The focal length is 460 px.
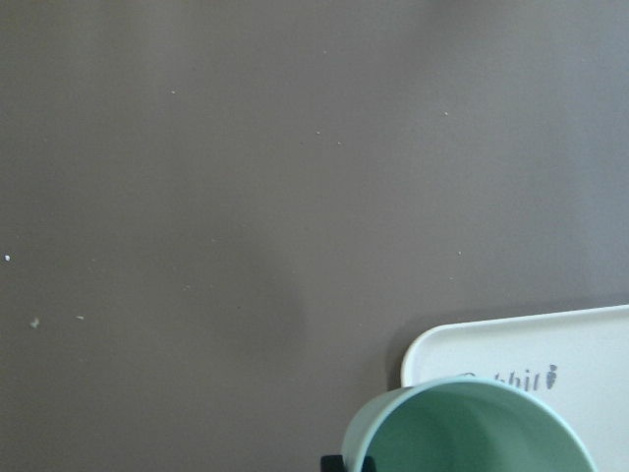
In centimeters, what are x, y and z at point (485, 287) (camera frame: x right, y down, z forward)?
(12.4, 3.6, 33.4)

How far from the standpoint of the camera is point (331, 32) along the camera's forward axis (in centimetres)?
35.3

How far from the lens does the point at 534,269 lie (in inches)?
13.38

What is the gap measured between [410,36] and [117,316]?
0.983 feet

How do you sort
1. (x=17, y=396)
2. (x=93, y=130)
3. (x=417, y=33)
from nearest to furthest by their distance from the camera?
1. (x=17, y=396)
2. (x=93, y=130)
3. (x=417, y=33)

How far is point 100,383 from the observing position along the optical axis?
11.63 inches

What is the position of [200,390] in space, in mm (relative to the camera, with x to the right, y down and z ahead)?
(-76, 100, 301)

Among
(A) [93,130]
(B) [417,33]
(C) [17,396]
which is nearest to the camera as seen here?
(C) [17,396]

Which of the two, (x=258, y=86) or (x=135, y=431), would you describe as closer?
(x=135, y=431)

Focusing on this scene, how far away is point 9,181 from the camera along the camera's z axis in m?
0.310

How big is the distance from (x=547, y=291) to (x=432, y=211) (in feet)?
0.340

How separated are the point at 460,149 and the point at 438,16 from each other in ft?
0.367

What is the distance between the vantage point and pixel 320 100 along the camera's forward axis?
343mm

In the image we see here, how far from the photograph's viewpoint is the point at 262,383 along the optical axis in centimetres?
30.6

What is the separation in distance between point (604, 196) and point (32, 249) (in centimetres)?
42.0

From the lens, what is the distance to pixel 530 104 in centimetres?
36.2

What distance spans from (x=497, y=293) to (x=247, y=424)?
19.9cm

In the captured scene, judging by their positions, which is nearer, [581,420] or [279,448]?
[279,448]

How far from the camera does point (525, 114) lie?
360 millimetres

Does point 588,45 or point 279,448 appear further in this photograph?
point 588,45

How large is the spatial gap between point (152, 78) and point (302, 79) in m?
0.109

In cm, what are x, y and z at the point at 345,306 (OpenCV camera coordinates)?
(2.1, 4.7, 32.1)

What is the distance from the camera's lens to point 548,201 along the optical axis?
350 millimetres
